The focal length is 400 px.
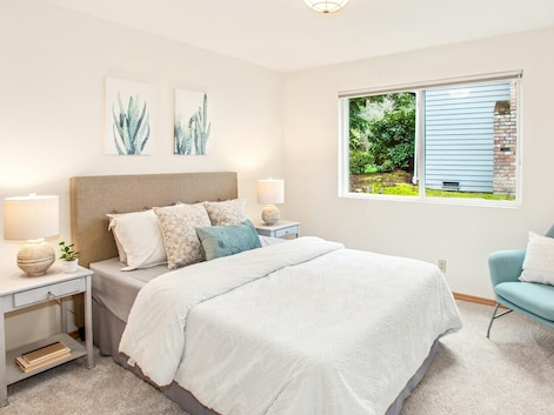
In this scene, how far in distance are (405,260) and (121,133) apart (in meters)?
2.48

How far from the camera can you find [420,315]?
7.50 feet

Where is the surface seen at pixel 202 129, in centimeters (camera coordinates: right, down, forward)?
(-73, -77, 404)

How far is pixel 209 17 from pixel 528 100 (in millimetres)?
2741

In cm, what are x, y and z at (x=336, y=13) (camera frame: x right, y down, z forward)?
(46, -147, 308)

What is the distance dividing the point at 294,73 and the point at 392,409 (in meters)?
4.00

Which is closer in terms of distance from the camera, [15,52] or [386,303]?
[386,303]

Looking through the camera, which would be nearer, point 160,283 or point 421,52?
point 160,283

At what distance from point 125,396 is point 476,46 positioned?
3945 mm

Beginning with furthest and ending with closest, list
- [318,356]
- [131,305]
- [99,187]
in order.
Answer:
[99,187] → [131,305] → [318,356]

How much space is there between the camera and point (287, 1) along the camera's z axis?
9.30ft

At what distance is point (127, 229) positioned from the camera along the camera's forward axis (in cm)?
300

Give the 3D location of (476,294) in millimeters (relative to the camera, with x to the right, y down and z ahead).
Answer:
(1931, 840, 3802)

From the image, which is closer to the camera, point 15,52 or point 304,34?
point 15,52

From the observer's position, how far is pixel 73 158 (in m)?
3.12

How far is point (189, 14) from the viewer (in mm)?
3097

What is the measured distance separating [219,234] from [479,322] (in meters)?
2.29

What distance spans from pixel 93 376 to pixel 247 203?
2453 millimetres

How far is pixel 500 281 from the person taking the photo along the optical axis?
121 inches

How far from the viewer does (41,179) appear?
2.95 metres

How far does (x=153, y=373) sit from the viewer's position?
2.07 meters

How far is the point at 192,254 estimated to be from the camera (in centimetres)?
297

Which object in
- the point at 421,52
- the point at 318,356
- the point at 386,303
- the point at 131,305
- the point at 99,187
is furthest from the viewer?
the point at 421,52
